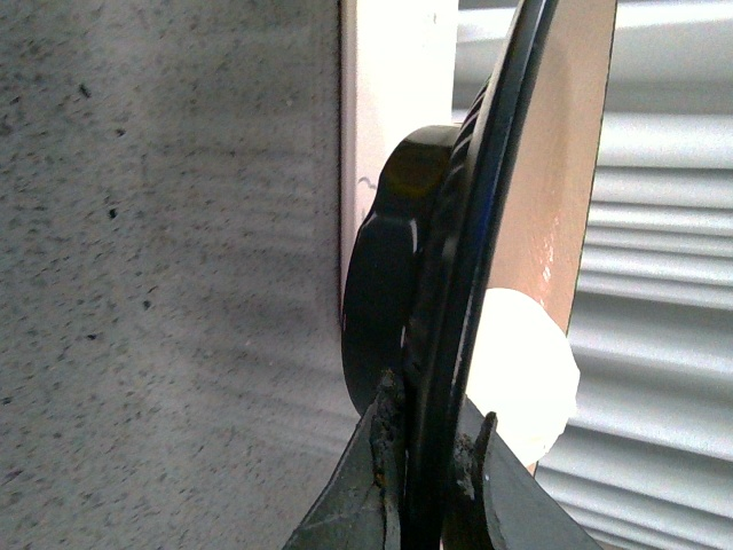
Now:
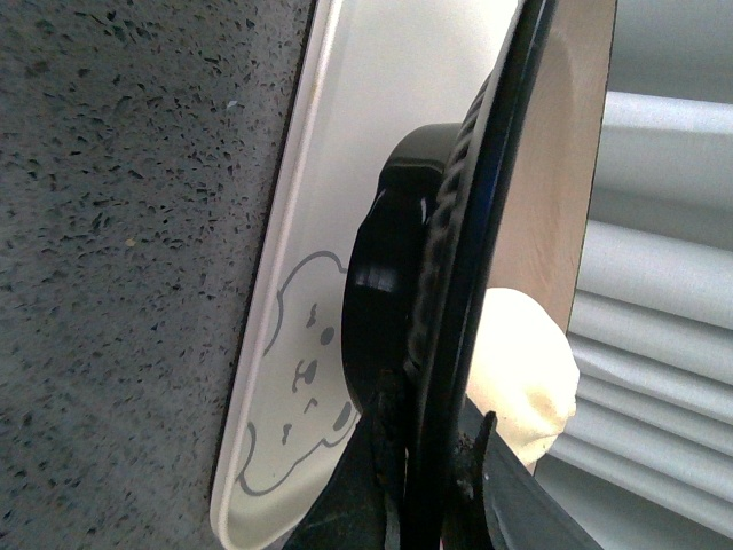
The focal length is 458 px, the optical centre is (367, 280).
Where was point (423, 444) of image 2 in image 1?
on the gripper
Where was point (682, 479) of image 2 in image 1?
[587, 269]
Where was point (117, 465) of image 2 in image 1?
[309, 297]
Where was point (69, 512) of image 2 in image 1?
[300, 317]
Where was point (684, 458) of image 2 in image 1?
[587, 256]
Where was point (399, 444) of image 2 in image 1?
on the gripper
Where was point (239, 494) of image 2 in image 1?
hidden
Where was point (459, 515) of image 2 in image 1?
on the gripper
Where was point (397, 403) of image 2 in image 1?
on the gripper
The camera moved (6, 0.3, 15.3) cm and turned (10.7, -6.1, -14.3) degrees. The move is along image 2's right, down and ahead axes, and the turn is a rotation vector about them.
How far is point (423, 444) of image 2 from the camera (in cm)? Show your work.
In image 1: it moves with the camera, so can't triangulate
Depth by eye ≈ 6.9 cm
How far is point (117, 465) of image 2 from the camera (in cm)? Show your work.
In image 1: (309, 297)
Lens distortion: small
Without the rotation = (309, 297) rotated by (-10.7, 6.1, 14.3) degrees = (344, 374)
Parallax in x = 344 - 117 = 227 px
Pixels from centre = 344 - 367 = -23 px
Depth = (focal length · move right - pixels from centre · move ahead) / parallax = (458 · 6 - (-23) · 15.3) / 227 = (2748 - (-351.9)) / 227 = 3099.9 / 227 = 13.7 cm
